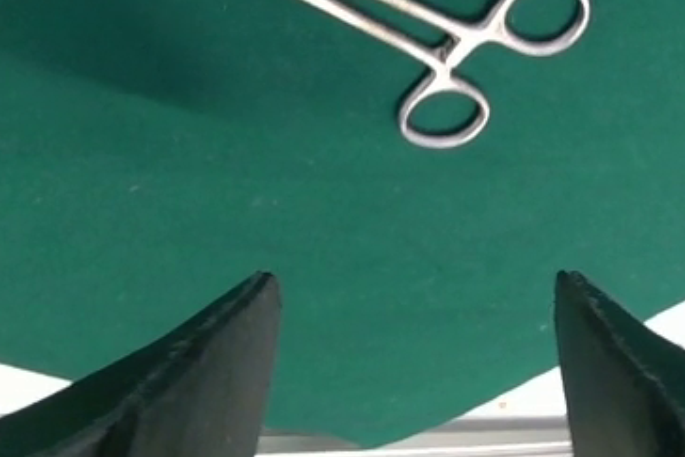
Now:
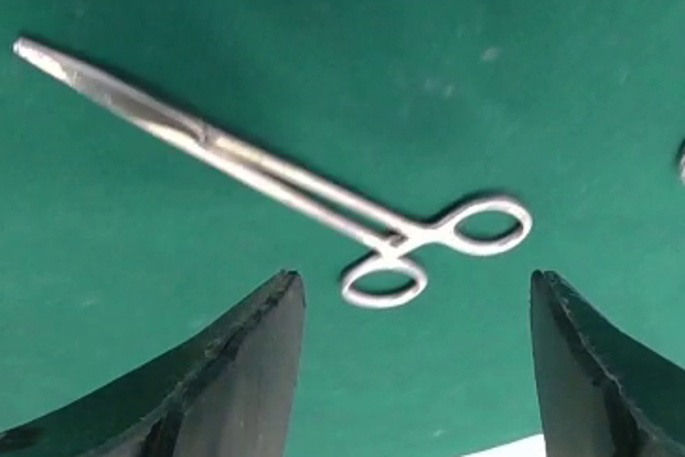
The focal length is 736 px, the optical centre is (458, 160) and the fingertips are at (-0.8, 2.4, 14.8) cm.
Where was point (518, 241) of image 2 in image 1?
[580, 34]
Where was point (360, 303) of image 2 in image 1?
[423, 145]
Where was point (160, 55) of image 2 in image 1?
out of view
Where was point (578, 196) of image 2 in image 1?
out of view
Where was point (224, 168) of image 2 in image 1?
out of view
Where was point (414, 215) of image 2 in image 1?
[459, 13]
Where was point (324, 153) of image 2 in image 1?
out of view
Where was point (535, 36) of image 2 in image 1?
out of view
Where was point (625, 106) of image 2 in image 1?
out of view
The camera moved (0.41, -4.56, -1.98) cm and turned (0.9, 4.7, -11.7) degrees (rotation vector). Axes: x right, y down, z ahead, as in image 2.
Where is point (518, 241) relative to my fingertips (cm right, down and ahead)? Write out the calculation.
Same point in image 1: (580, 34)
Lens distortion: small
Corrected for the turn = (580, 34) rotated by (-0.9, -4.7, 11.7) degrees = (540, 68)
Shift in y = 68 - 241 = -173 px
Pixels from centre = 68 - 160 = -92 px
Depth = (focal length * move down - pixels from centre * move ahead) / shift = (736 * (-4.56) - (-92) * (-1.98)) / (-173) = (-3356.16 - 182.16) / (-173) = -3538.32 / (-173) = 20.5 cm
Right of the camera = (x - centre x) * depth / focal length = (518 - 458) * 20.5 / 736 = 1.7 cm
Down from the camera = (y - centre y) * depth / focal length = (241 - 160) * 20.5 / 736 = 2.3 cm
Offset = (right, down, depth) - fingertips = (1.7, 2.3, 20.5) - (-0.8, 2.4, 14.8) = (2.5, -0.1, 5.7) cm
Is that point where the fingertips would close? no
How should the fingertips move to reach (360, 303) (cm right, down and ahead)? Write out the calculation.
Same point in image 1: (423, 145)
Lens distortion: small
Corrected for the turn = (423, 145) rotated by (-0.9, -4.7, 11.7) degrees = (365, 143)
Shift in y = 143 - 303 = -160 px
Pixels from centre = 143 - 160 = -17 px
Depth = (focal length * move down - pixels from centre * move ahead) / shift = (736 * (-4.56) - (-17) * (-1.98)) / (-160) = (-3356.16 - 33.66) / (-160) = -3389.82 / (-160) = 21.2 cm
Right of the camera = (x - centre x) * depth / focal length = (360 - 458) * 21.2 / 736 = -2.8 cm
Down from the camera = (y - centre y) * depth / focal length = (303 - 160) * 21.2 / 736 = 4.1 cm
Offset = (right, down, depth) - fingertips = (-2.8, 4.1, 21.2) - (-0.8, 2.4, 14.8) = (-2.0, 1.7, 6.4) cm
Is that point where the fingertips would close? no
